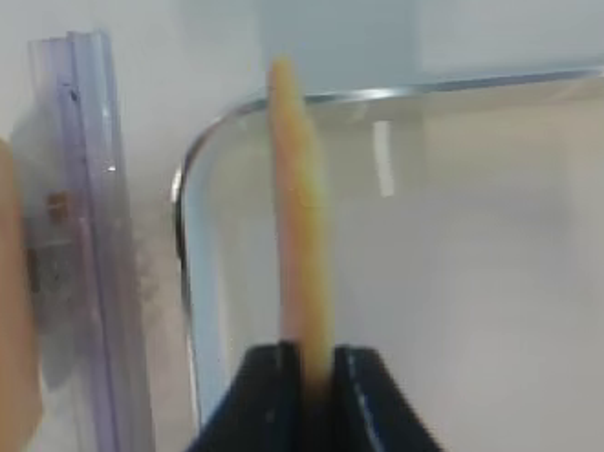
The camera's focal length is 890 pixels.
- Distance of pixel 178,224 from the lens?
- roughly 0.272 m
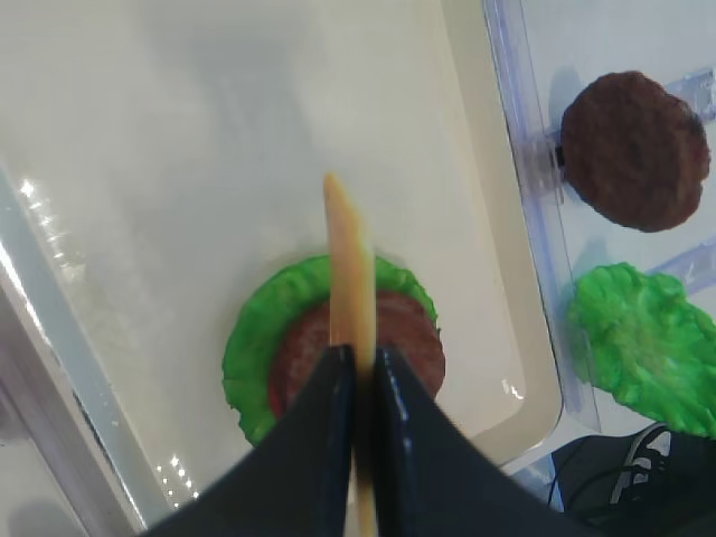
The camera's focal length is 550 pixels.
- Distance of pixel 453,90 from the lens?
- roughly 0.311 m
